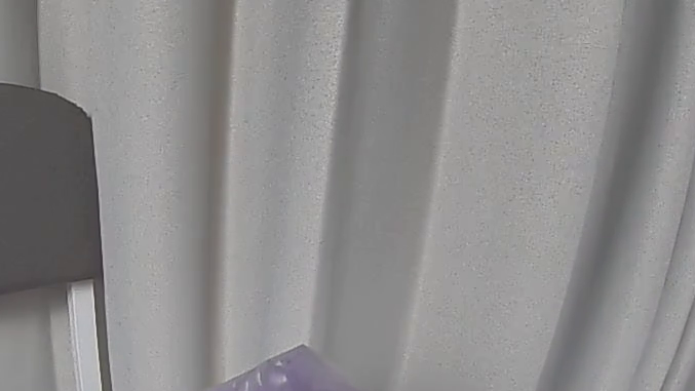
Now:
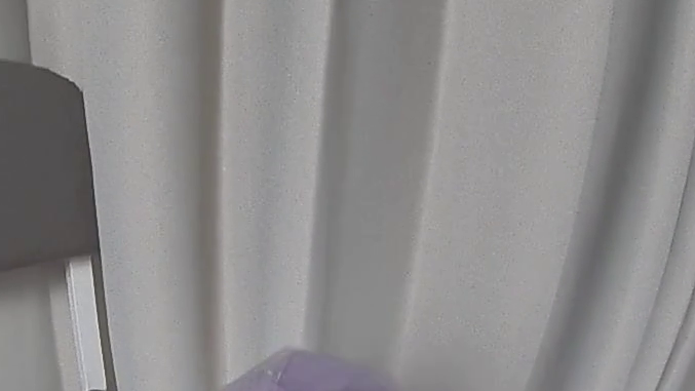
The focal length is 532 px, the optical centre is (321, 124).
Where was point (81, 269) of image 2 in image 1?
[83, 293]
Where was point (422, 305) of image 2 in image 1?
[421, 332]
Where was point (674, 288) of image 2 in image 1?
[670, 318]
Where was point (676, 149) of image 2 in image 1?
[672, 182]
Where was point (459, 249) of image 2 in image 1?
[459, 279]
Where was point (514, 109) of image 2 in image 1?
[515, 142]
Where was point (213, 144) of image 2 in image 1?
[218, 171]
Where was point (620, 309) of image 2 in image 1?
[616, 338]
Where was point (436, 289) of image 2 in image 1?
[436, 317]
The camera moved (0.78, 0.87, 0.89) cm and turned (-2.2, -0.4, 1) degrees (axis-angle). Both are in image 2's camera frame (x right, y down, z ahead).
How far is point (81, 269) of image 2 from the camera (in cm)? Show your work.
Same point in image 1: (83, 293)
Lens distortion: too large to triangulate
Depth ≈ 55.4 cm
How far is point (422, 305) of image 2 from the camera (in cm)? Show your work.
Same point in image 1: (421, 332)
Lens distortion: too large to triangulate
Depth ≈ 50.6 cm
